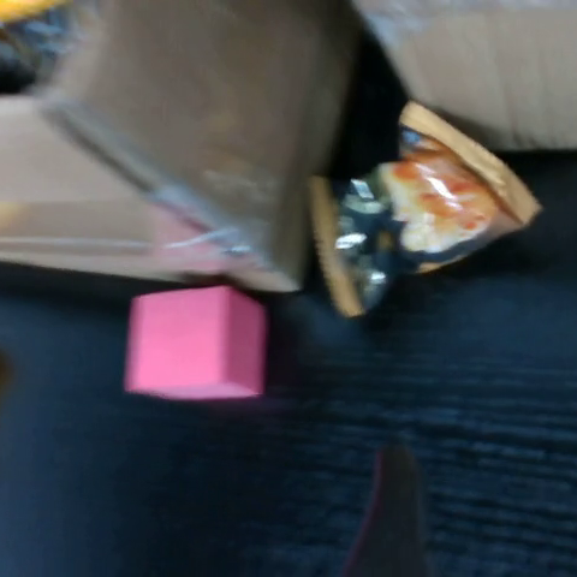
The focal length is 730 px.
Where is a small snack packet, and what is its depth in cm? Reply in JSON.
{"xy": [430, 207], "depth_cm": 26.3}
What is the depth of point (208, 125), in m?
0.220
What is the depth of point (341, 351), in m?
0.286
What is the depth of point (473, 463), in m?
0.254
